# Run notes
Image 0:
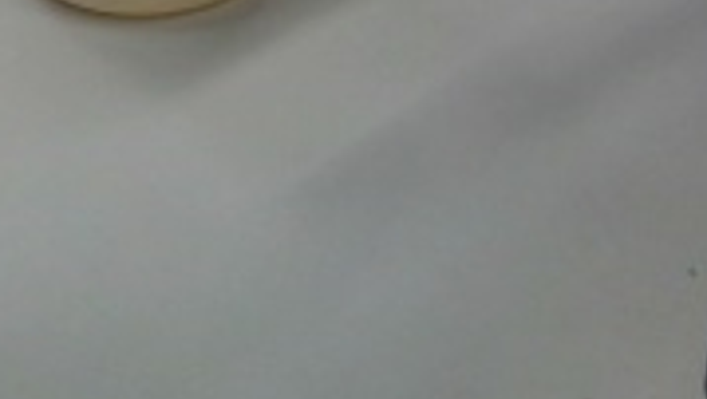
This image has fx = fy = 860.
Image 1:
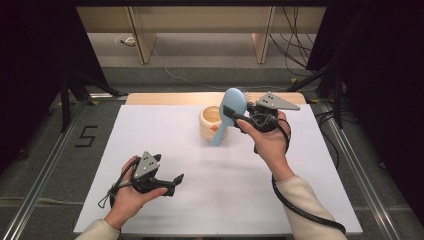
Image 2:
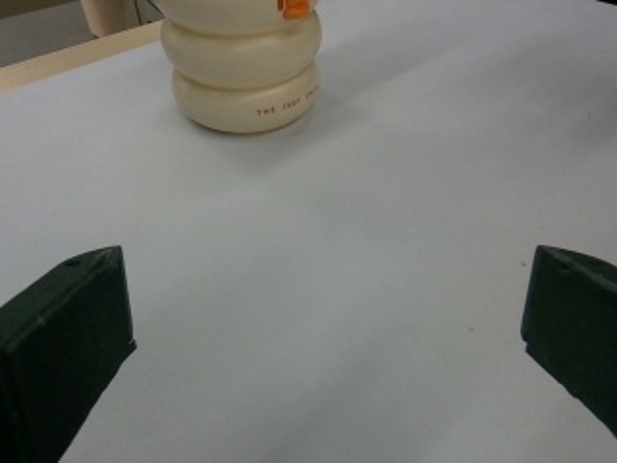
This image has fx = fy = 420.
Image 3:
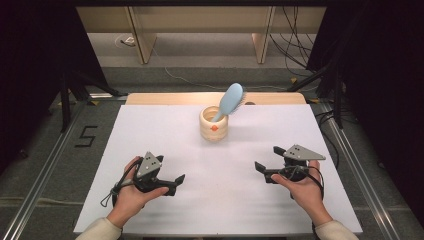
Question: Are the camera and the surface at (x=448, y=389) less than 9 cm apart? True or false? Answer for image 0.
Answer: false

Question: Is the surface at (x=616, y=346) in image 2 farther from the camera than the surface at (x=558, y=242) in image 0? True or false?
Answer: false

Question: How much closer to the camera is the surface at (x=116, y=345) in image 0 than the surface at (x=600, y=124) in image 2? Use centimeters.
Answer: 10.1 cm

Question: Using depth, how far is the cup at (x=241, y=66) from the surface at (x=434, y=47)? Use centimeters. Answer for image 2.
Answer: 22.2 cm

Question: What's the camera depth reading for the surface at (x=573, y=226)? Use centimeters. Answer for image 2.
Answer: 23.7 cm

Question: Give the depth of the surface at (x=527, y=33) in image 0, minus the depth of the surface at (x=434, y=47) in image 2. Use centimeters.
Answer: -8.3 cm

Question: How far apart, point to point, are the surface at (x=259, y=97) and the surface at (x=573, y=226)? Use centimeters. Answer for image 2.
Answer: 19.7 cm

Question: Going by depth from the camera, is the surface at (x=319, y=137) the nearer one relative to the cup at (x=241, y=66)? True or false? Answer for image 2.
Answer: false

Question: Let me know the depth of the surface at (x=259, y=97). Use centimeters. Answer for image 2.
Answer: 26.1 cm

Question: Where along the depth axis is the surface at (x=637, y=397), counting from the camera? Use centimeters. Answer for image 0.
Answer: 21.0 cm

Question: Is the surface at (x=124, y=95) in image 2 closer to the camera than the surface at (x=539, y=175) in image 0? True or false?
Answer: false

